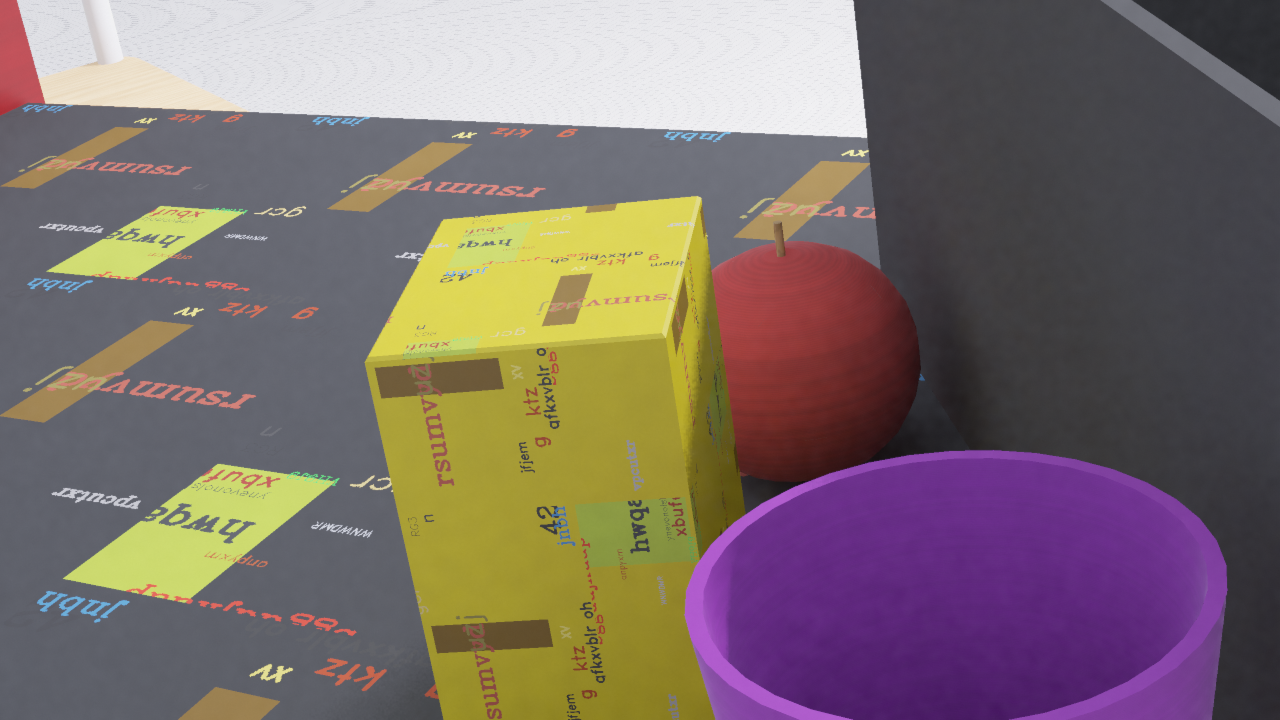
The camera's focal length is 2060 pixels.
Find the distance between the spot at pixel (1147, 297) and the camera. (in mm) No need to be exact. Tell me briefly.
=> About 418 millimetres.
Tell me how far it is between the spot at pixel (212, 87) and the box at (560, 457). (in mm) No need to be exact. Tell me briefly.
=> Around 3518 millimetres.
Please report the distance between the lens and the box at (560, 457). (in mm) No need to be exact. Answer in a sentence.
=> The box at (560, 457) sits about 426 millimetres away.
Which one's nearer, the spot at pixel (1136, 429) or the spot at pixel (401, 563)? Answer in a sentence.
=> It's the spot at pixel (1136, 429).
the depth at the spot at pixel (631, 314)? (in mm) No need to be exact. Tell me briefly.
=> Depth: 422 millimetres.
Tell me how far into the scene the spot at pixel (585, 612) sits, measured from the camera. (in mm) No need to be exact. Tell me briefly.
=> Approximately 442 millimetres.
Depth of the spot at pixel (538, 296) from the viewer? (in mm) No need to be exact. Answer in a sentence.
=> The depth is 438 millimetres.
